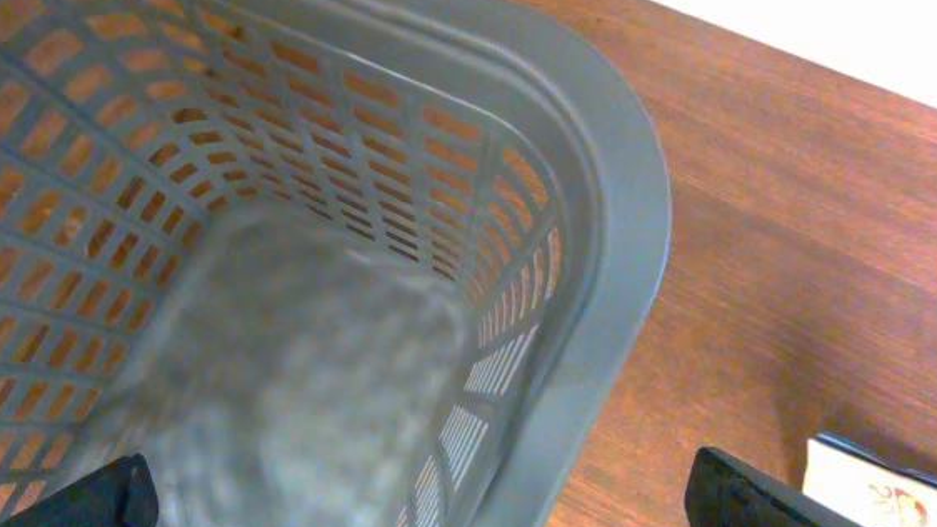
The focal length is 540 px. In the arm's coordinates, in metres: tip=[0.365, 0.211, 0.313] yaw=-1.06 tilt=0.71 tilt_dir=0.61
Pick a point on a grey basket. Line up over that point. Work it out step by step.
Grey basket: pixel (114, 112)
Where the gripper would land: (461, 439)
Offset right in the picture ≈ -0.193 m
Offset up in the picture ≈ 0.183 m
Picture right, in the arm's axes = (cos(yaw), sin(yaw)) = (cos(-1.06), sin(-1.06)) = (0.489, -0.872)
Picture up, in the arm's axes = (-sin(yaw), cos(yaw)) = (0.872, 0.489)
Move = offset right × picture right + offset up × picture up = -0.193 × (0.489, -0.872) + 0.183 × (0.872, 0.489) = (0.065, 0.258) m
Goal = tip + move = (0.365, 0.211) + (0.065, 0.258) = (0.430, 0.469) m
Length of the move = √(0.065² + 0.258²) = 0.266 m
Lined up before moving (within 0.02 m)? 0.266 ≥ 0.02, so no
